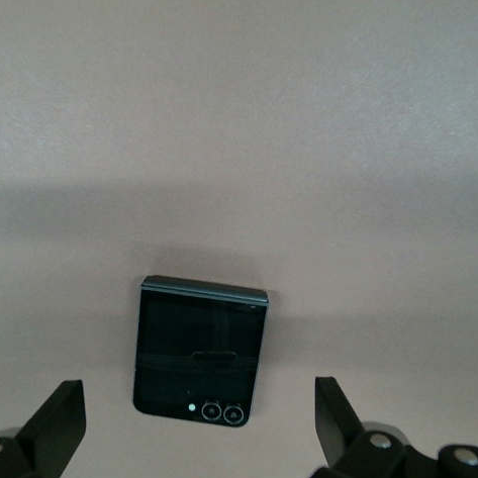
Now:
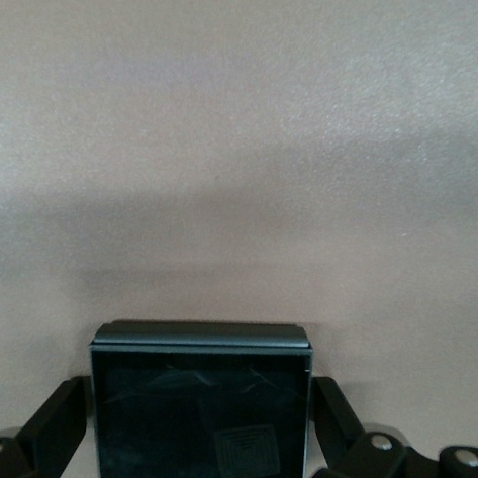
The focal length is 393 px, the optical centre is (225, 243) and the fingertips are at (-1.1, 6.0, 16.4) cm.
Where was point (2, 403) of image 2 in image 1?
[78, 318]
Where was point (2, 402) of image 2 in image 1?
[78, 317]
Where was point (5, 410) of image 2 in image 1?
[79, 323]
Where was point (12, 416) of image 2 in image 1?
[83, 326]
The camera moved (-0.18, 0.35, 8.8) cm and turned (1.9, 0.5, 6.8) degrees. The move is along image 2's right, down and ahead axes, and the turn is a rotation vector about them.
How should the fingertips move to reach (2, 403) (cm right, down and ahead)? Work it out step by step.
Same point in image 1: (78, 318)
Lens distortion: small
Without the rotation = (78, 318) rotated by (-1.9, -0.5, -6.8) degrees = (84, 349)
Disparity in x = 84 - 2 = 82 px
Pixels from centre = 84 - 225 = -141 px
Depth = (focal length · move right - pixels from centre · move ahead) / disparity = (393 · (-0.18) - (-141) · 8.8) / 82 = (-70.74 - (-1240.8)) / 82 = 1170.06 / 82 = 14.3 cm
Right of the camera = (x - centre x) · depth / focal length = (2 - 225) · 14.3 / 393 = -8.1 cm
Down from the camera = (y - centre y) · depth / focal length = (403 - 243) · 14.3 / 393 = 5.8 cm
From the fingertips = (right, down, depth) - fingertips = (-8.1, 5.8, 14.3) - (-1.1, 6.0, 16.4) = (-7.0, -0.2, -2.1) cm
Between the fingers? no
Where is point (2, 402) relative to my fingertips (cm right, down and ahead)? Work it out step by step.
Same point in image 1: (78, 317)
Lens distortion: small
Without the rotation = (78, 317) rotated by (-1.9, -0.5, -6.8) degrees = (84, 348)
Disparity in x = 84 - 2 = 82 px
Pixels from centre = 84 - 225 = -141 px
Depth = (focal length · move right - pixels from centre · move ahead) / disparity = (393 · (-0.18) - (-141) · 8.8) / 82 = (-70.74 - (-1240.8)) / 82 = 1170.06 / 82 = 14.3 cm
Right of the camera = (x - centre x) · depth / focal length = (2 - 225) · 14.3 / 393 = -8.1 cm
Down from the camera = (y - centre y) · depth / focal length = (402 - 243) · 14.3 / 393 = 5.8 cm
From the fingertips = (right, down, depth) - fingertips = (-8.1, 5.8, 14.3) - (-1.1, 6.0, 16.4) = (-7.0, -0.2, -2.1) cm
Between the fingers? no
